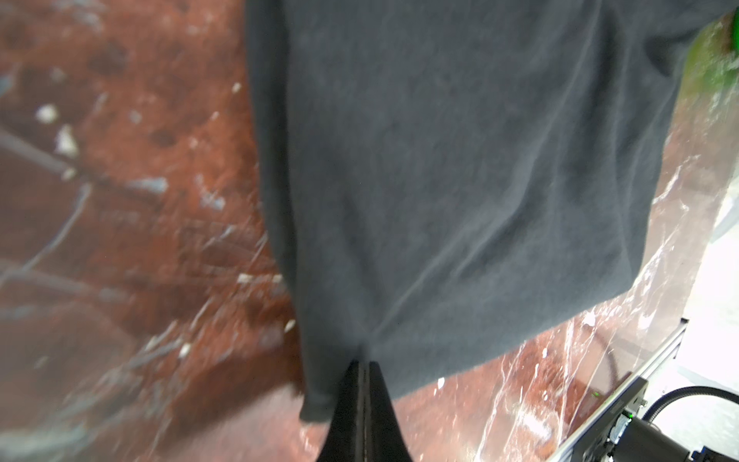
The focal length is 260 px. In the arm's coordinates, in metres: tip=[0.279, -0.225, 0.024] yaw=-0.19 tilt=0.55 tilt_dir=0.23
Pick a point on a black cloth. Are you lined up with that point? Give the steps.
Black cloth: at (460, 129)
Going straight down, the gripper lands at: (346, 352)
Offset right in the image ≈ 0.033 m
Offset up in the image ≈ 0.082 m
Image right, in the arm's axes = (cos(yaw), sin(yaw)) = (cos(-0.19), sin(-0.19)) = (0.982, -0.189)
Image up, in the arm's axes = (-sin(yaw), cos(yaw)) = (0.189, 0.982)
Move = offset right × image right + offset up × image up = 0.033 × (0.982, -0.189) + 0.082 × (0.189, 0.982) = (0.048, 0.074) m
New position = tip + move = (0.279, -0.225) + (0.048, 0.074) = (0.327, -0.151) m
Length of the move = √(0.048² + 0.074²) = 0.088 m
Lined up (within 0.02 m)? 0.088 ≥ 0.02, so no
